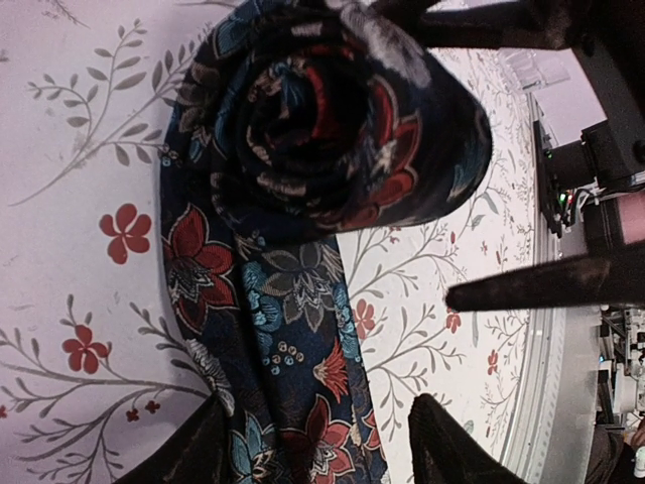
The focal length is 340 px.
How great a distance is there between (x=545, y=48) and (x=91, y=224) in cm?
15.5

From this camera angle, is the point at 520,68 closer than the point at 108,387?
No

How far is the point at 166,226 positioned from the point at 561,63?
0.522 meters

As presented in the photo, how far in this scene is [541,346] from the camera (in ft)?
0.911

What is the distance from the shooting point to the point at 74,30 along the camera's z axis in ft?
0.278

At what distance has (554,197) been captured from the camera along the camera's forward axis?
0.378 metres

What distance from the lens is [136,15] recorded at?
101mm

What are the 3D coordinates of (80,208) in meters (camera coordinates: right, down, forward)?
(-0.068, -0.008, 0.082)

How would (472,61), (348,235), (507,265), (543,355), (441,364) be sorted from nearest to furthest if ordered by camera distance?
(348,235) → (441,364) → (507,265) → (543,355) → (472,61)

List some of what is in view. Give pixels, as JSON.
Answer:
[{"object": "loose roll", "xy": [323, 112]}]

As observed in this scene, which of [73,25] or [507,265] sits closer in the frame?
[73,25]

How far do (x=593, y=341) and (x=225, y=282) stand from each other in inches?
27.84

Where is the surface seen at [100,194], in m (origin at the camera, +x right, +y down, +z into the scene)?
(-0.064, -0.013, 0.087)

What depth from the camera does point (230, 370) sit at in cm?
9.3

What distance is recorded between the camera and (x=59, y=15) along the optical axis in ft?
0.266

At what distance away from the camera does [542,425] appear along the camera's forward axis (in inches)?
10.20

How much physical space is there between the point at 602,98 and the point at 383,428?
0.512 ft

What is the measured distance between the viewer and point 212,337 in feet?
0.307
